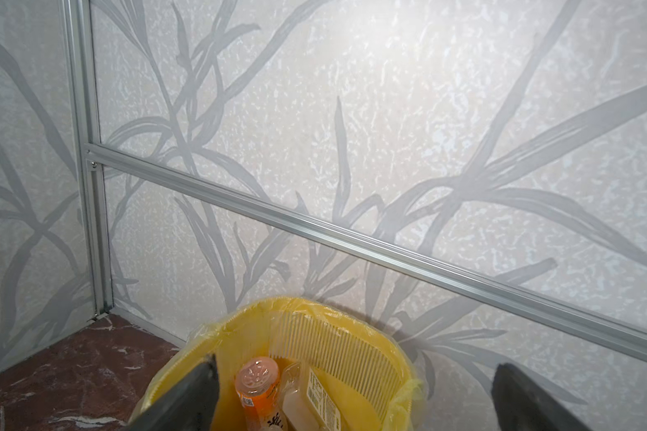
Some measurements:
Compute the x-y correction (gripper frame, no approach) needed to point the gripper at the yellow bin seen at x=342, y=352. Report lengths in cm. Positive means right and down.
[-1.0, 27.0]
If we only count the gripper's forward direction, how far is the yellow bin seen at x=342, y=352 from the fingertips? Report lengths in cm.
22.4
